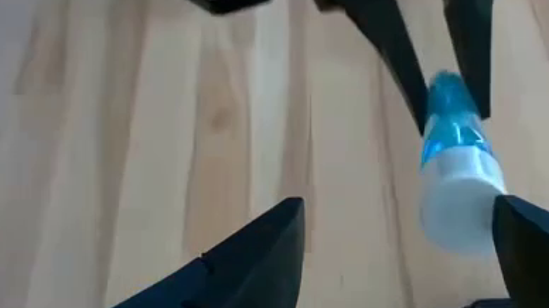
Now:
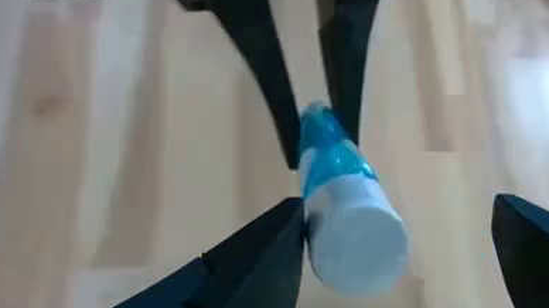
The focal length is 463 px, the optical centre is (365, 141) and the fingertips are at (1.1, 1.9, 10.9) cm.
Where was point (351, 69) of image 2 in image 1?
[477, 34]
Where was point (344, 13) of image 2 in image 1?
out of view
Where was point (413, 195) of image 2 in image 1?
out of view
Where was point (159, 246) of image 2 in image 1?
[316, 237]
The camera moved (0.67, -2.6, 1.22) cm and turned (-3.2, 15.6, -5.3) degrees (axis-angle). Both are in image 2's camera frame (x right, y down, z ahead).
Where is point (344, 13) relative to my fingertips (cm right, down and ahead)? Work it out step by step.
In image 1: out of view, so can't triangulate
Depth: about 15.8 cm
Right of the camera = (x - centre x) * depth / focal length = (344 - 365) * 15.8 / 463 = -0.7 cm
Down from the camera = (y - centre y) * depth / focal length = (13 - 141) * 15.8 / 463 = -4.4 cm
From the fingertips = (right, down, depth) - fingertips = (-0.7, -4.4, 15.8) - (1.1, 1.9, 10.9) = (-1.8, -6.3, 4.9) cm
Between the fingers? no
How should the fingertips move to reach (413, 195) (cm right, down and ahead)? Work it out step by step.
In image 1: out of view, so can't triangulate
Depth: about 34.8 cm
Right of the camera = (x - centre x) * depth / focal length = (413 - 365) * 34.8 / 463 = 3.6 cm
Down from the camera = (y - centre y) * depth / focal length = (195 - 141) * 34.8 / 463 = 4.1 cm
From the fingertips = (right, down, depth) - fingertips = (3.6, 4.1, 34.8) - (1.1, 1.9, 10.9) = (2.5, 2.2, 23.9) cm
Between the fingers? no
